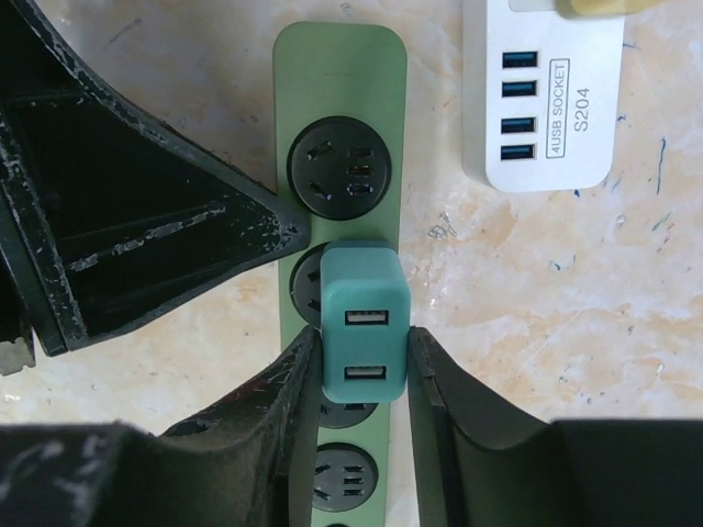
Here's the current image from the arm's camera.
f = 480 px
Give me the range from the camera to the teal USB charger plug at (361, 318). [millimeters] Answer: Roughly 137 mm
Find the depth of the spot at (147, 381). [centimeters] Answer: Roughly 22.7 cm
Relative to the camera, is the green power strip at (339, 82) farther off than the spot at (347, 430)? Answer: No
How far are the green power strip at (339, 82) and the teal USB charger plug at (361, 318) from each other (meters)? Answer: Roughly 0.081 m
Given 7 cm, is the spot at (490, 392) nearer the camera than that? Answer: No
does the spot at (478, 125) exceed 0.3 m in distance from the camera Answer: No
